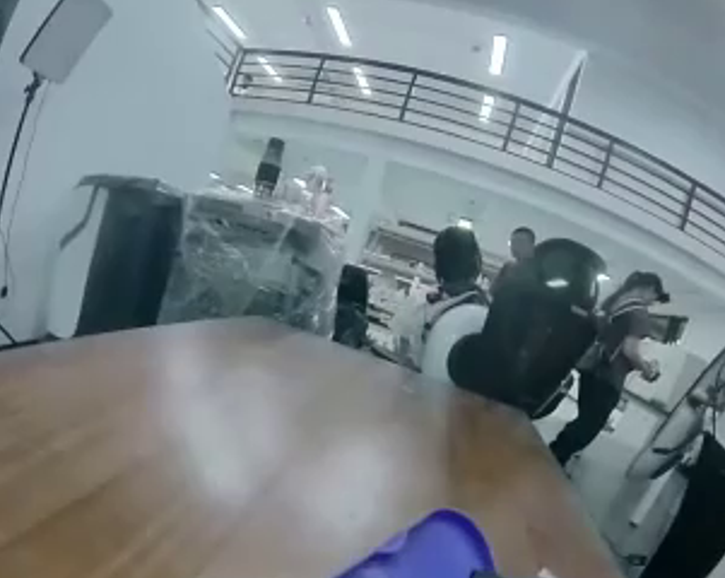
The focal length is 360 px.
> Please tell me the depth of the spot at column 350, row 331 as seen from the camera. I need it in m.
2.176 meters.
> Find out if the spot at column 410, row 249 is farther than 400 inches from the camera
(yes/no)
No.
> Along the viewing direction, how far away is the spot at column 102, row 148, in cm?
191.0 centimeters.
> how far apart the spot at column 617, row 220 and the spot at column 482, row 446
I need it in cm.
471.2 centimeters.
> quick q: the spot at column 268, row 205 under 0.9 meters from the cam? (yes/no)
No.
